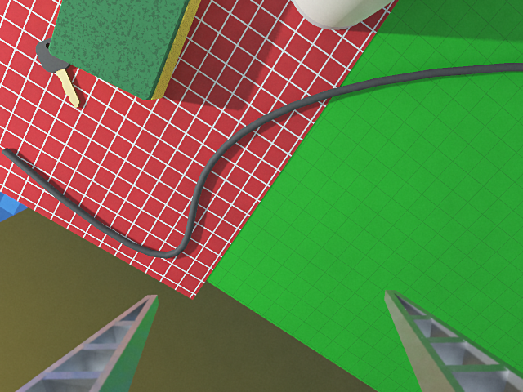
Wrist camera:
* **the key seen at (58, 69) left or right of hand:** Left.
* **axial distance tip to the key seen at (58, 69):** 16 cm.
